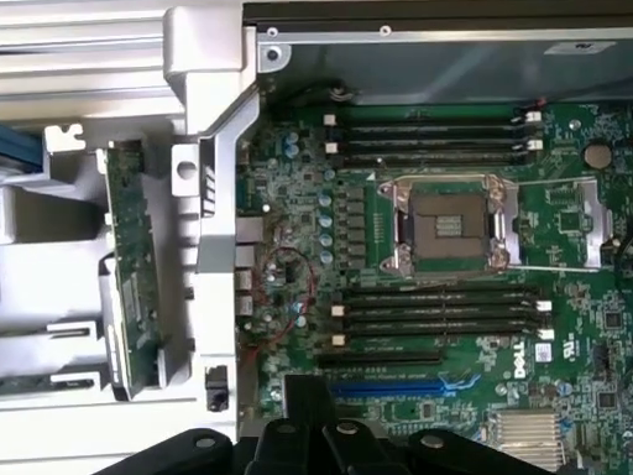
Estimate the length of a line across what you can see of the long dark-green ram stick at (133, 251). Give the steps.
Actual size ≈ 15.9 cm
Edges: (123, 144), (147, 385)
Size in the image = √((147 - 123)² + (385 - 144)²) = 242 px
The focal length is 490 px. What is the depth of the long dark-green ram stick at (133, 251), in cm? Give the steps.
Distance = focal length × actual size / size in the image = 490 × 15.9 / 242 = 32.2 cm
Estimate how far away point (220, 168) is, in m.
0.23
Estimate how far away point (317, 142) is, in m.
0.36
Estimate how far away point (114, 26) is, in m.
0.39
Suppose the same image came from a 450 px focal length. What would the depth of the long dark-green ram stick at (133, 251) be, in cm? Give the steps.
Distance = focal length × actual size / size in the image = 450 × 15.9 / 242 = 29.6 cm
